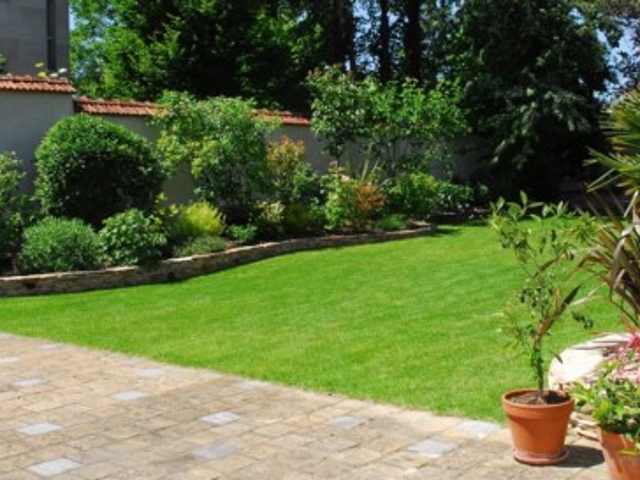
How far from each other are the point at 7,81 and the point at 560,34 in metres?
14.7

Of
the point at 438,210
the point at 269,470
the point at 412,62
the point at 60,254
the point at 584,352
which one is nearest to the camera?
the point at 269,470

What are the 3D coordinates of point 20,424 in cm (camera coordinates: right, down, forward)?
(-207, 127, 605)

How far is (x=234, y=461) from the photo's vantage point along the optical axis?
5.16 m

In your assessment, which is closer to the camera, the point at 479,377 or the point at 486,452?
the point at 486,452

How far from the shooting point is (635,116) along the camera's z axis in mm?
5479

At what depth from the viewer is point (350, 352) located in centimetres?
791

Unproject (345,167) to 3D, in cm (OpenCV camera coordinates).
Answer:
(59, -164, 1907)

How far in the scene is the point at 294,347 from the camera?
27.0 ft

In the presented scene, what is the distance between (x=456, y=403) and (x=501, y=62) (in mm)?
18395

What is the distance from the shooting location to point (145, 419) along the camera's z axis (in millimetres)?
6082

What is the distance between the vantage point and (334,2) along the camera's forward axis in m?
25.6

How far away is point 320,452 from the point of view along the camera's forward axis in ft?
17.2

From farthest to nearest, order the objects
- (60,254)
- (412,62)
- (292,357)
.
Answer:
(412,62)
(60,254)
(292,357)

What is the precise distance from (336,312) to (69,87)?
7.50 m

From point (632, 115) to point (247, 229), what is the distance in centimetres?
1024

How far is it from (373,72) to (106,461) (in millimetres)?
23688

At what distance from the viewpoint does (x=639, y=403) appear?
14.2 feet

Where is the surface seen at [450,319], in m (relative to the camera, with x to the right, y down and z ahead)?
(1.45, 0.87, 9.27)

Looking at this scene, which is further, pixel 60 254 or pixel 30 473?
pixel 60 254

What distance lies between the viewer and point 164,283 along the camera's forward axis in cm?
1288

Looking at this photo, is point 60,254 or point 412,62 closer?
point 60,254

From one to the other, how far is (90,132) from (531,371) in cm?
913
